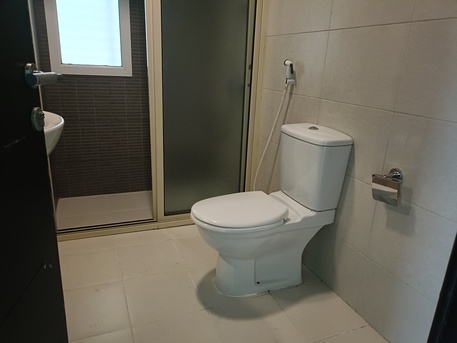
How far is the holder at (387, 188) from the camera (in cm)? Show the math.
Edge pixels: (393, 168), (393, 205)
Actual size: about 14.0 cm
Apparent size = 205 - 168 = 37 px
Focal length: about 330 px
Depth = focal length * actual size / apparent size = 330 * 14.0 / 37 = 124.9 cm
